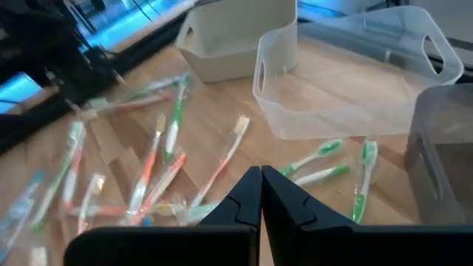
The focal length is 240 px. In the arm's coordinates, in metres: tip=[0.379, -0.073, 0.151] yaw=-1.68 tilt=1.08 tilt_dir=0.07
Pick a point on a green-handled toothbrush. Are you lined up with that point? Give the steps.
Green-handled toothbrush: pixel (185, 81)
Going straight down, the gripper lands at: (305, 255)
Error right in the picture ~ -0.172 m
Error up in the picture ~ 0.305 m
Picture right, in the arm's axes = (cos(yaw), sin(yaw)) = (cos(-1.68), sin(-1.68)) = (-0.109, -0.994)
Picture up, in the arm's axes = (-sin(yaw), cos(yaw)) = (0.994, -0.109)
Move = error right * picture right + error up * picture up = -0.172 * (-0.109, -0.994) + 0.305 * (0.994, -0.109) = (0.322, 0.138) m
Target = tip + move = (0.379, -0.073) + (0.322, 0.138) = (0.701, 0.065) m
Distance to move = sqrt(0.322**2 + 0.138**2) = 0.350 m
Lined up (within 0.02 m)? 0.350 >= 0.02, so no
